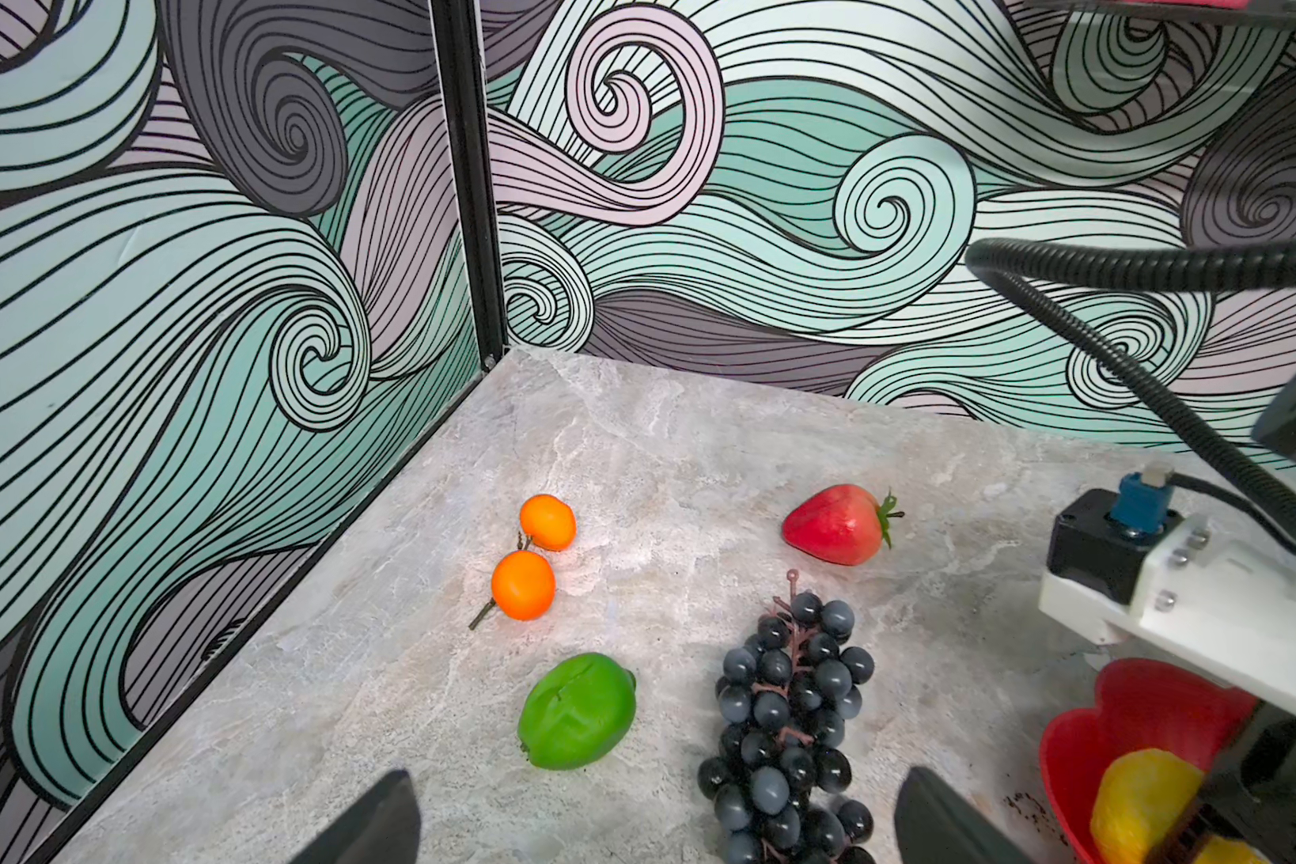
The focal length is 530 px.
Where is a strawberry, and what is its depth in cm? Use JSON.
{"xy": [839, 525], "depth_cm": 39.9}
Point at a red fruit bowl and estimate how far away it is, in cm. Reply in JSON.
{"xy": [1161, 706], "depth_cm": 29.8}
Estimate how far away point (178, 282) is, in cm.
31.6
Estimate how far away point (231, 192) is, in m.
0.339
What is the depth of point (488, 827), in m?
0.275
